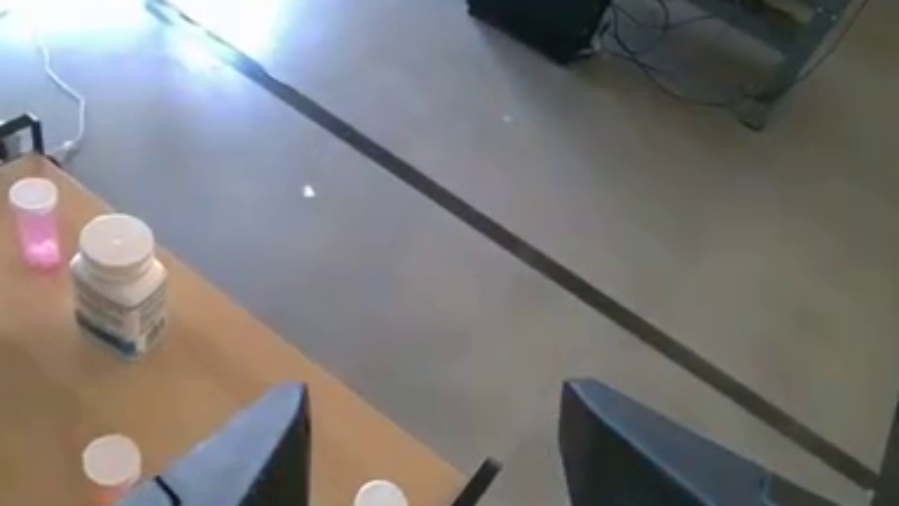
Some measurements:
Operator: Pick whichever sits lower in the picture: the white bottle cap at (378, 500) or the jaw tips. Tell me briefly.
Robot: The white bottle cap at (378, 500) is lower in the picture.
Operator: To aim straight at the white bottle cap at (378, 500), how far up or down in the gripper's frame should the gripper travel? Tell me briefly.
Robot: Nudge it 17.9 cm down.
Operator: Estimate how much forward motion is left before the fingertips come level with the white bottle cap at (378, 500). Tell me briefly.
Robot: About 22.0 cm along the axis.
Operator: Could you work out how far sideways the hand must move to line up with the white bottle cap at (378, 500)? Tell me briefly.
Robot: Around 0.9 cm to the left.
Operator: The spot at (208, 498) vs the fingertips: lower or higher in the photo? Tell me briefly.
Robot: The spot at (208, 498) is lower in the photo.
